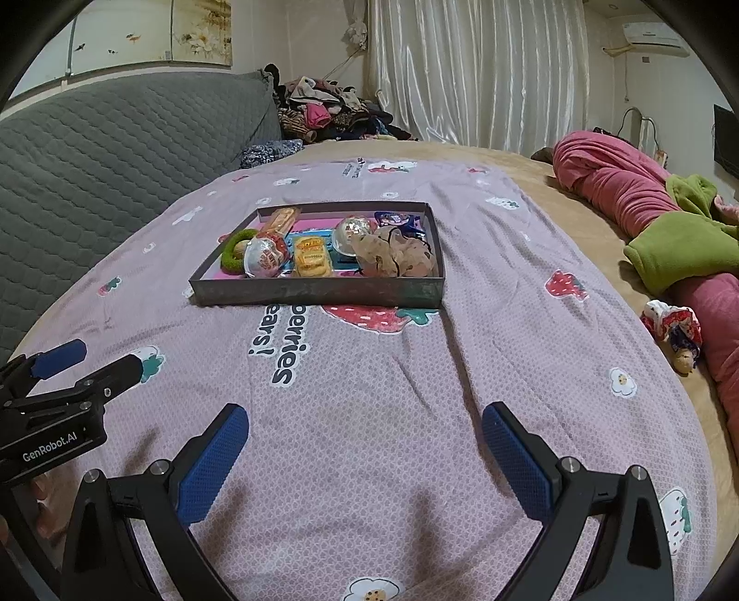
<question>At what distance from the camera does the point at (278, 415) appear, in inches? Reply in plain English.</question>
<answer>The camera sees the point at (278, 415) at a depth of 7.5 inches.</answer>
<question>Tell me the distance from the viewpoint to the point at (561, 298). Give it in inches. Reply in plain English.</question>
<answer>The camera depth at the point at (561, 298) is 10.8 inches.</answer>
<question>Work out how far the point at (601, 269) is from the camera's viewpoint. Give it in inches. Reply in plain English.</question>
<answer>In this image, the depth of the point at (601, 269) is roughly 13.5 inches.</answer>
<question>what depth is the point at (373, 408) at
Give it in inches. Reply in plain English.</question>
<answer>The point at (373, 408) sits 7.5 inches from the camera.</answer>
